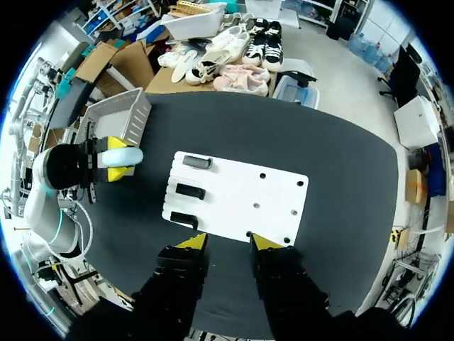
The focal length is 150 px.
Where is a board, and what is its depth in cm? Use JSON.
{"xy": [237, 198], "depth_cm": 29.8}
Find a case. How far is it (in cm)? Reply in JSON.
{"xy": [123, 157], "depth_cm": 14.5}
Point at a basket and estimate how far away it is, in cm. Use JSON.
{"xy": [118, 117], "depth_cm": 38.7}
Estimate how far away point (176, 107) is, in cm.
35.3
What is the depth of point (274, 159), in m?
0.305
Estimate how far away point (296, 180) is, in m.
0.287
